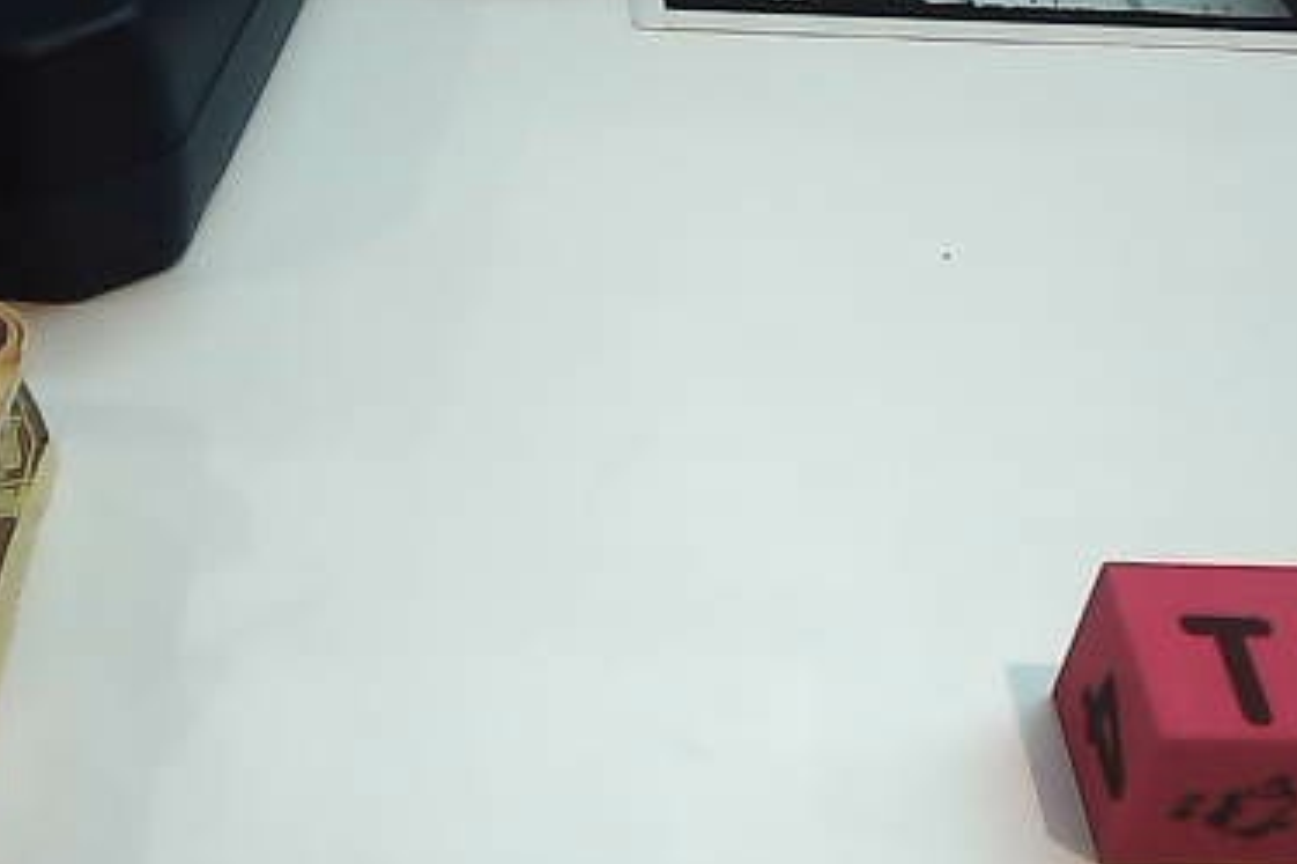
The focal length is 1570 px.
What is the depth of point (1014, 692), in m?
0.404
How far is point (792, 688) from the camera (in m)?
0.399
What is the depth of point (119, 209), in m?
0.475
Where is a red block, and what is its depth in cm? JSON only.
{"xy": [1222, 726], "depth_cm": 33.7}
